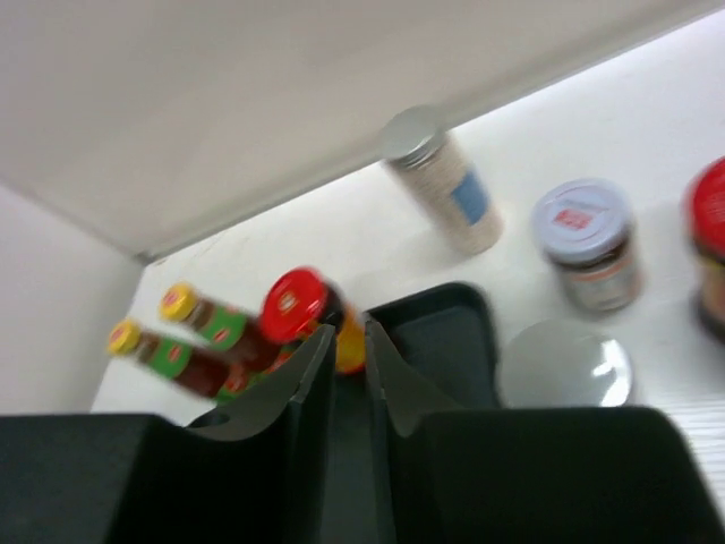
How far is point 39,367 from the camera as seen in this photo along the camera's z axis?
742 millimetres

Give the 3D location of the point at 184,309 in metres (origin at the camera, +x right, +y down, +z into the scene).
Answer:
(-0.145, 0.027, 0.356)

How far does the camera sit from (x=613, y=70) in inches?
18.39

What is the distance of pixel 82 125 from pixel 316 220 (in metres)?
0.36

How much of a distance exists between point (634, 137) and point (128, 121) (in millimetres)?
629

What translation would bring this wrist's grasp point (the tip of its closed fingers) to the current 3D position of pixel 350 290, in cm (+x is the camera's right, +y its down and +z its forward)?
(-1.1, -0.2, 37.7)

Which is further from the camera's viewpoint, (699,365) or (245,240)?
(245,240)

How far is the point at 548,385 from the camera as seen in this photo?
8.23 inches

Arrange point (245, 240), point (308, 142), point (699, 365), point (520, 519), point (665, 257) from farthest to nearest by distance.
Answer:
point (245, 240), point (308, 142), point (665, 257), point (699, 365), point (520, 519)

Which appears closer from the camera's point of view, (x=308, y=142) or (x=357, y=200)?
(x=357, y=200)

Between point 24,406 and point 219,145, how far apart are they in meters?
0.53

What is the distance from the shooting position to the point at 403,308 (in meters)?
0.45

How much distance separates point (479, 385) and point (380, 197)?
0.29 meters

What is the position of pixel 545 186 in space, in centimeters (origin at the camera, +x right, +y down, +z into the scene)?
(18.1, -9.0, 44.4)

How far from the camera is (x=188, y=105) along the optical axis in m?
0.59

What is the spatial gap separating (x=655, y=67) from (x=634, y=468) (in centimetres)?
54.0

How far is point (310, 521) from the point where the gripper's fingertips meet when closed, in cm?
7.0

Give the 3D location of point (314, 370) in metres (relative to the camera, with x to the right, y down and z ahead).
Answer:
(-0.011, 0.021, 0.102)

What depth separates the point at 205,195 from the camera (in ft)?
2.48

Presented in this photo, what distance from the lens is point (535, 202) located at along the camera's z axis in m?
0.44

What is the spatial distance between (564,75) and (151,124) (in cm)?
54.5

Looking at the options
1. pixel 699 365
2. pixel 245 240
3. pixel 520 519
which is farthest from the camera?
pixel 245 240

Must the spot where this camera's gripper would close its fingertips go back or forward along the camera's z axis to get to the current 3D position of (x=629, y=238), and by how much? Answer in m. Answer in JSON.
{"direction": "forward", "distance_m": 0.147}

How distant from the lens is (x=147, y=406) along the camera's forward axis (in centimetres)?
64.5

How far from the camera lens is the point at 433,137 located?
346mm

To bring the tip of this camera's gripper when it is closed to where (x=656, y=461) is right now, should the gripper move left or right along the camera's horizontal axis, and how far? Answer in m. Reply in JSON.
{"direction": "right", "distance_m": 0.026}
